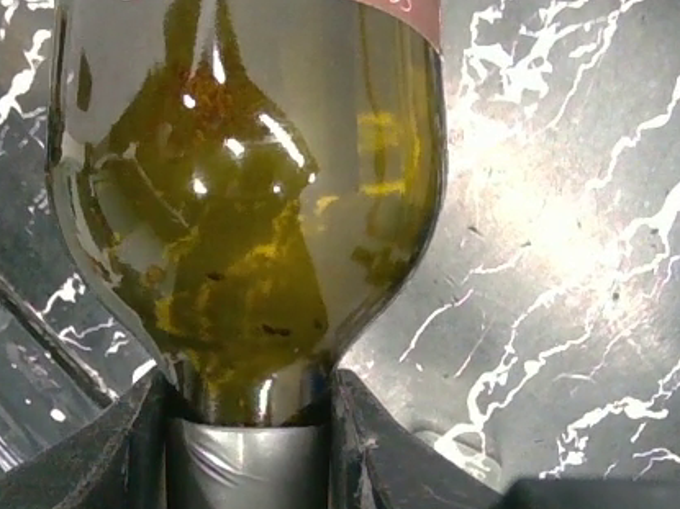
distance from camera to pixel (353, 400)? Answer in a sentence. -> The camera is 12 cm from pixel (353, 400).
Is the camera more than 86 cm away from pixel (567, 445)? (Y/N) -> N
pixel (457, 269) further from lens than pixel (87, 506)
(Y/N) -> Y
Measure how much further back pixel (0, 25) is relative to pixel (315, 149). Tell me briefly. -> Something like 28 cm.
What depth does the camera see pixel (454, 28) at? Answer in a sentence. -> The camera is 37 cm from pixel (454, 28).
